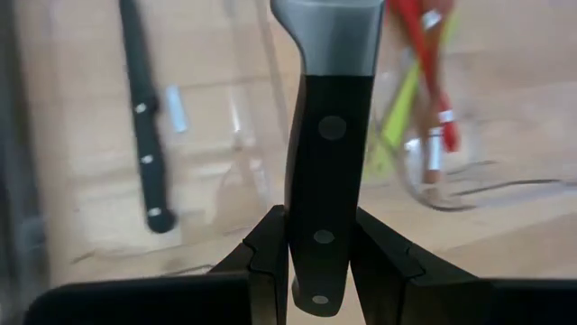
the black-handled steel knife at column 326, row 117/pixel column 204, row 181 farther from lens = Pixel column 204, row 181
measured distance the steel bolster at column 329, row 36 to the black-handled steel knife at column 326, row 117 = 18 millimetres
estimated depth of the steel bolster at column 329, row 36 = 64 millimetres
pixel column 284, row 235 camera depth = 81 millimetres
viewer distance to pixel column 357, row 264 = 85 millimetres
